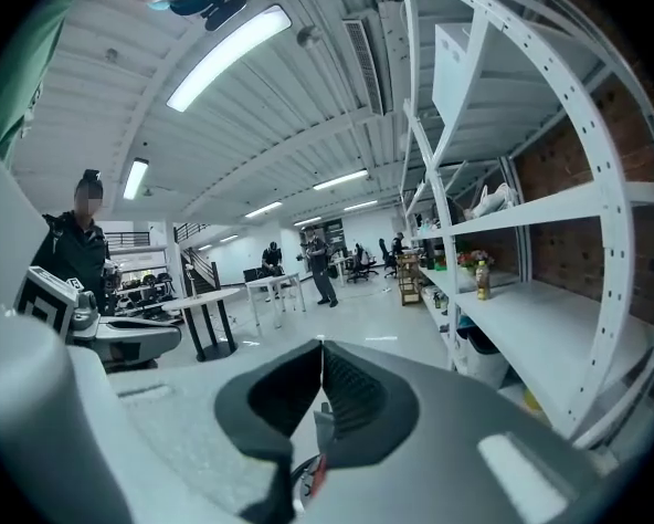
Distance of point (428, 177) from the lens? approximately 0.98 meters
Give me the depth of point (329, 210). approximately 4.99 meters
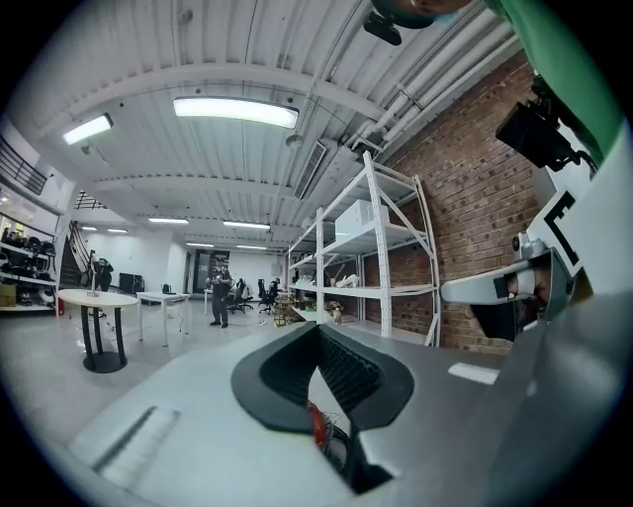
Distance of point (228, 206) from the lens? approximately 3.35 meters
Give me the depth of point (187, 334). approximately 2.09 meters
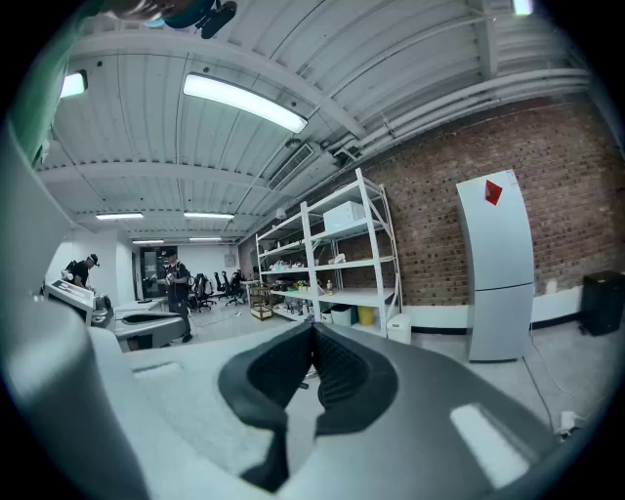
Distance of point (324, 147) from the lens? approximately 1.98 meters
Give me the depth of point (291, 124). approximately 1.23 meters
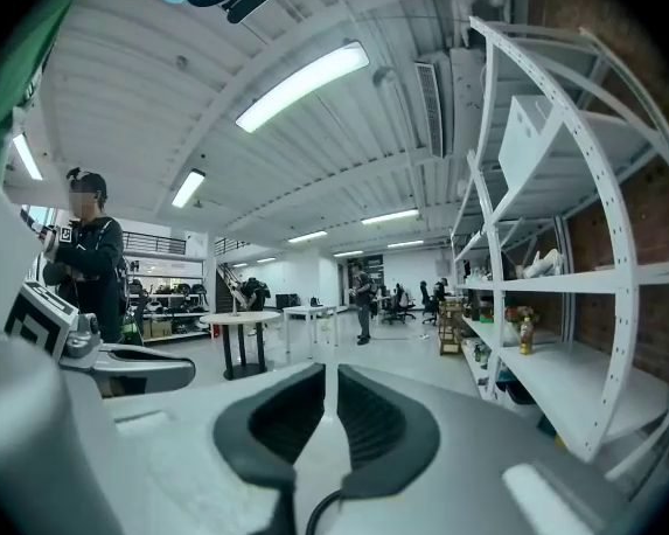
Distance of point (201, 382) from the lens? approximately 1.48 meters
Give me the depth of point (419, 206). approximately 3.65 meters
